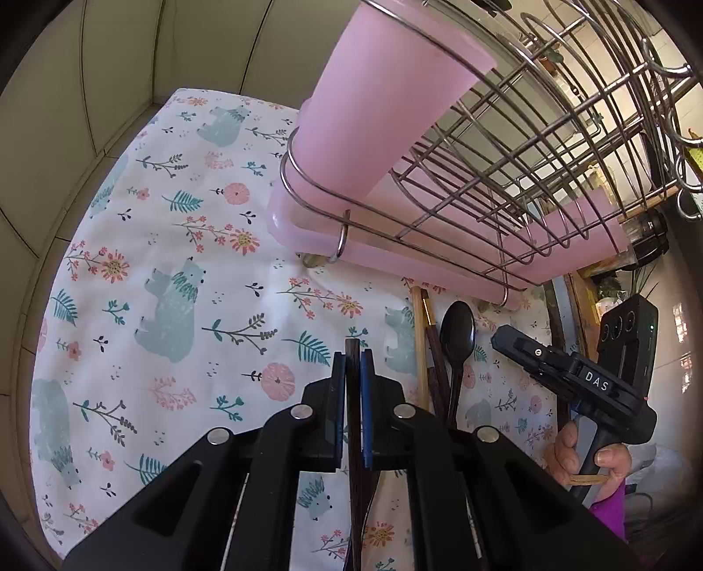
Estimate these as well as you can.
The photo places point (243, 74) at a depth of 626 mm.
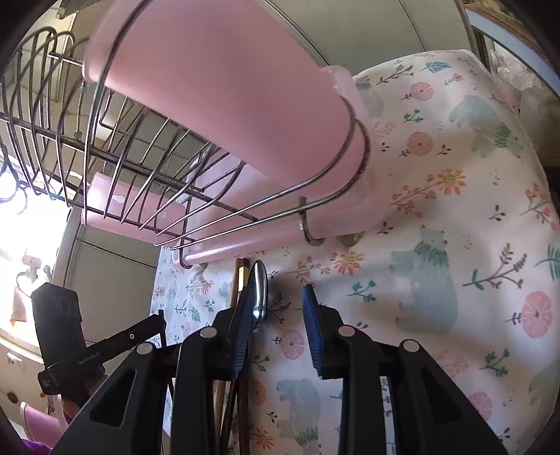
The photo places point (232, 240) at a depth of 170 mm.
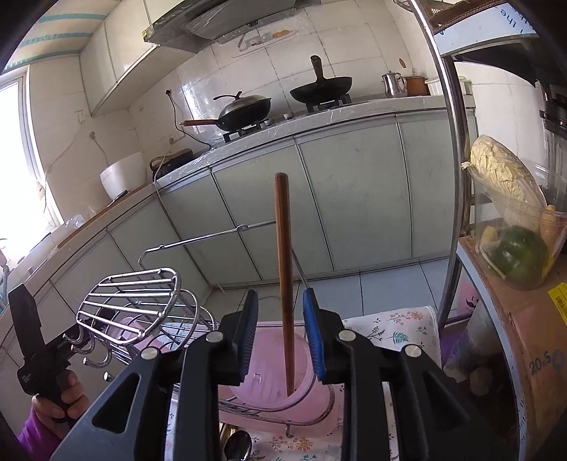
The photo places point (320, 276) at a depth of 1086 mm.
